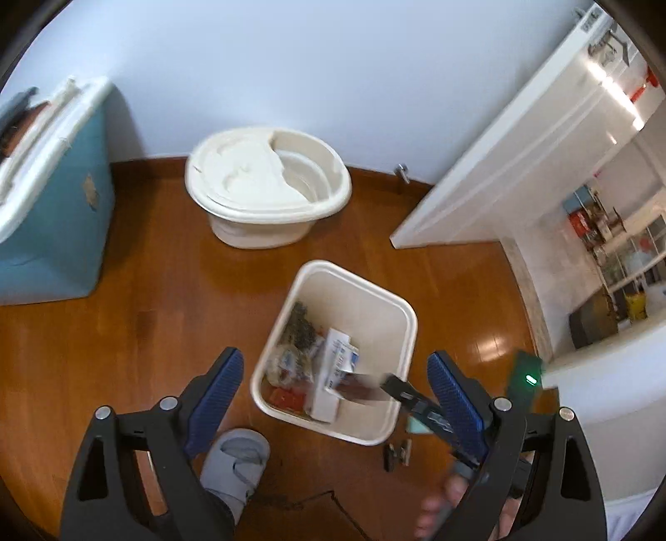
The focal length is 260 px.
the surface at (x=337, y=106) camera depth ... 57.9 cm
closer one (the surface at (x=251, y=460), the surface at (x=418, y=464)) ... the surface at (x=251, y=460)
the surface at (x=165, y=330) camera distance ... 48.6 cm
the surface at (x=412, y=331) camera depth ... 40.3 cm
